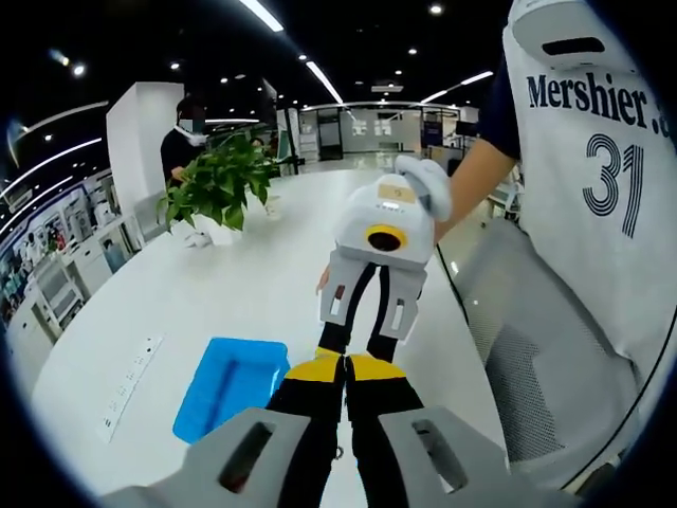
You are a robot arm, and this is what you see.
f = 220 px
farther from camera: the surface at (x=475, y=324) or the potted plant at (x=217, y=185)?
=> the potted plant at (x=217, y=185)
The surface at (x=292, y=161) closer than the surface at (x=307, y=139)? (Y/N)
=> Y
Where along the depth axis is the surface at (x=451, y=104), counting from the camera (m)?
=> 4.91 metres
